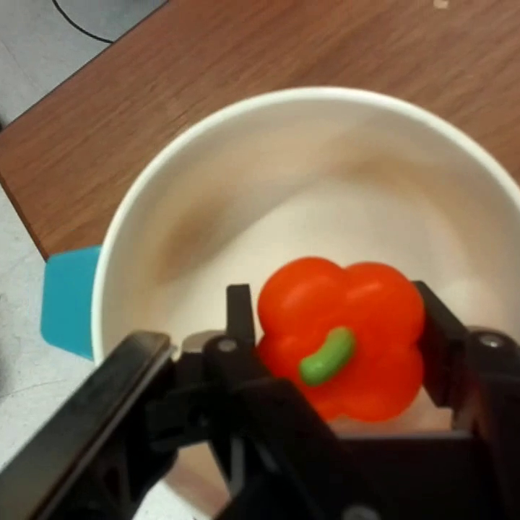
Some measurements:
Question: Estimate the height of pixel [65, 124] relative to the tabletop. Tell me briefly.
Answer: Its height is 0.0 cm.

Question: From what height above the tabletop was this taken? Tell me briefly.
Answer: It's 20.0 cm up.

